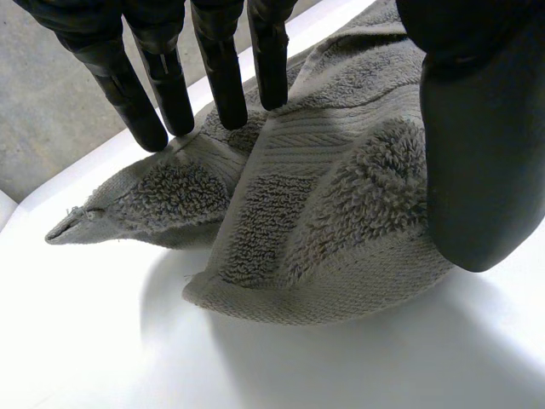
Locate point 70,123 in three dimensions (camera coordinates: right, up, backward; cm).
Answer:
(-36.2, 15.0, -59.1)

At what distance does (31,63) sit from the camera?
1.762 ft

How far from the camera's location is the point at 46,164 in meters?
0.60

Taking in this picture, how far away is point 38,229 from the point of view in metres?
0.44

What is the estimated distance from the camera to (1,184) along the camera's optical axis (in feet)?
1.93

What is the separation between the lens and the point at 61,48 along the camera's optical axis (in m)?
0.54

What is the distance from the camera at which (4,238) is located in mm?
478

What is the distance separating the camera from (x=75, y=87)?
572 mm

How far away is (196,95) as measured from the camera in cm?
56.6

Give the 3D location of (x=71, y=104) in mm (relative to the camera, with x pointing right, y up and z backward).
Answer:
(-353, 180, -581)

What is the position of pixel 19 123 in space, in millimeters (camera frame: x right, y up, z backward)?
(-433, 142, -565)

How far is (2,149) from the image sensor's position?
57.0 cm
